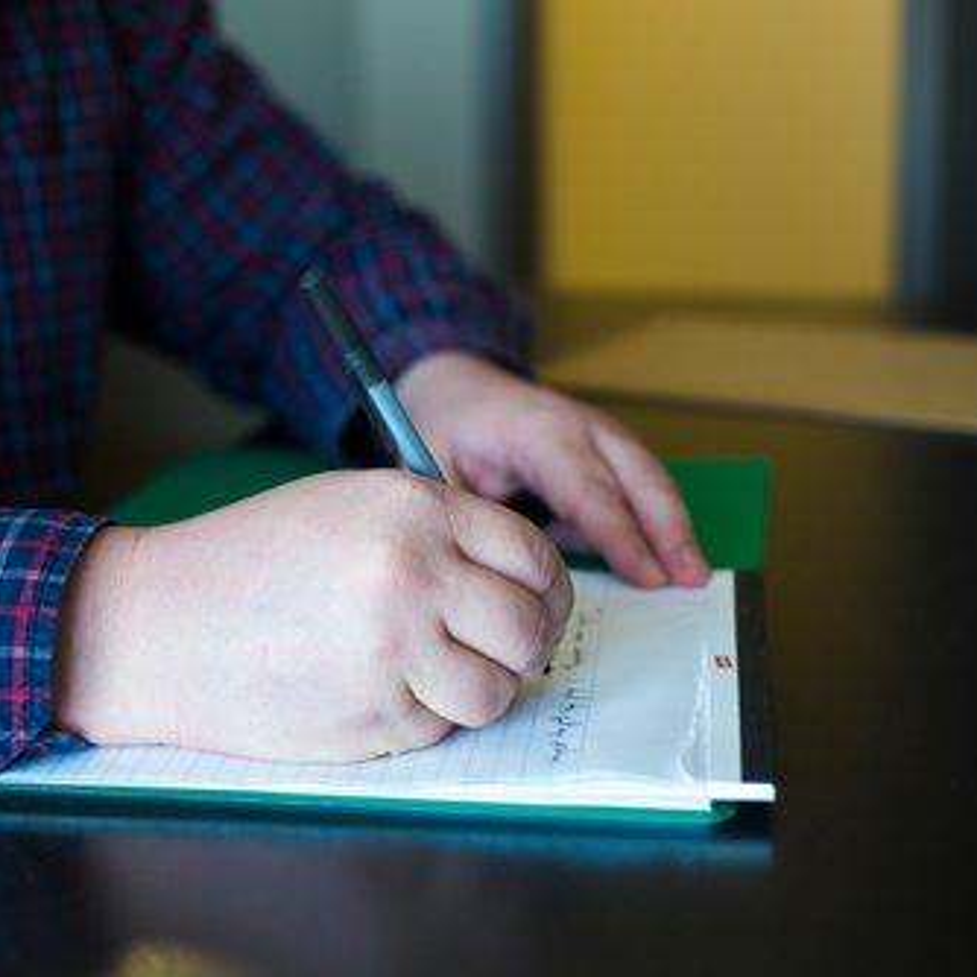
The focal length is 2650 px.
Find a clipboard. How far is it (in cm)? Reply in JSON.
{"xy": [858, 370], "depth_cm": 116.7}
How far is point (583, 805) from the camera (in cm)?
64.5
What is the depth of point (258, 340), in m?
1.116
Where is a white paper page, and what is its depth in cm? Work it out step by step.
Pixel: (545, 738)
Edges: (1, 779), (732, 685)
Size in pixels = √((732 − 1)² + (779 − 685)²) = 737 px
Physical size ≈ 18.9 cm
Distance from the camera = focal length × physical size ÷ size in pixels = 2650 × 18.9 ÷ 737 = 68.0 cm
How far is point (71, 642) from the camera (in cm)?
68.9
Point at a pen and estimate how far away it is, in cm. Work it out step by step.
Pixel: (370, 378)
Edges: (305, 273), (440, 481)
Size in pixels = √((440 − 305)² + (481 − 273)²) = 248 px
Physical size ≈ 6.9 cm
Distance from the camera = focal length × physical size ÷ size in pixels = 2650 × 6.9 ÷ 248 = 73.7 cm
